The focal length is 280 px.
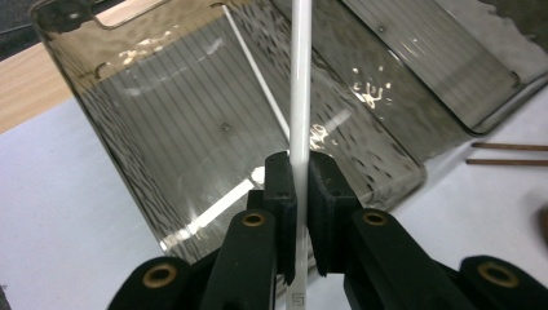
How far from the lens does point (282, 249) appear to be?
0.248 feet

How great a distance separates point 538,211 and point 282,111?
24.1cm

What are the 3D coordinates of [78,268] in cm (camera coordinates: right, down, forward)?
(-15.5, 8.9, 22.0)

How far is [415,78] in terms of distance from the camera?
191 millimetres

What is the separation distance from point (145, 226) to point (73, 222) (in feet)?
0.198

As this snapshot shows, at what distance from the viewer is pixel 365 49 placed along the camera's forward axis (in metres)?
0.216

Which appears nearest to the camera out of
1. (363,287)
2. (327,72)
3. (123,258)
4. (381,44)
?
(363,287)

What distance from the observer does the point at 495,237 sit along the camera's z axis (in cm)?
23.6

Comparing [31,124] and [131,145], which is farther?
[31,124]

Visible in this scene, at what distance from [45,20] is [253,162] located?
198 millimetres

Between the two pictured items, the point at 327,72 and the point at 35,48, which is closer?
the point at 327,72

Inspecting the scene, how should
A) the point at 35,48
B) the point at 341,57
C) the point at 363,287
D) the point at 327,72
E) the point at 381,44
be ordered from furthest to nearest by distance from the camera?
the point at 35,48, the point at 327,72, the point at 341,57, the point at 381,44, the point at 363,287

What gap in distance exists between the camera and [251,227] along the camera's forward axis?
0.067 m

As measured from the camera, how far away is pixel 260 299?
0.155ft

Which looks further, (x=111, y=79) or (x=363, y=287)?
(x=111, y=79)

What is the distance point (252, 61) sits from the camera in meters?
0.269

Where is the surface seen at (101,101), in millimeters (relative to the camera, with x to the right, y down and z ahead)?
(-143, -45, 231)

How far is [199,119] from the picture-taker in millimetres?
257

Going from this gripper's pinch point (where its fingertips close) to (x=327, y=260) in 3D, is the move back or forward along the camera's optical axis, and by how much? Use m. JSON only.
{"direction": "back", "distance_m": 0.037}

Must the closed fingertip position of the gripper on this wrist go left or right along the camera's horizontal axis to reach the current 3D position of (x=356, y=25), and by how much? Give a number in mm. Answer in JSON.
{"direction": "right", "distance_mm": 52}

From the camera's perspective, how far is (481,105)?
0.269 meters

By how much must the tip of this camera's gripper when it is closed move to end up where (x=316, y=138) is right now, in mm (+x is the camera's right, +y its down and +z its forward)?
(28, -22, 140)

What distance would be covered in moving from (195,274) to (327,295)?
19.0 centimetres

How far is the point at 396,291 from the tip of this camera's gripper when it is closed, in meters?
0.069

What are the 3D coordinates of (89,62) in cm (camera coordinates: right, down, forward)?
(-17.4, -8.8, 26.4)

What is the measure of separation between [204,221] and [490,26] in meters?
0.352

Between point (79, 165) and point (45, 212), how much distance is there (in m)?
0.045
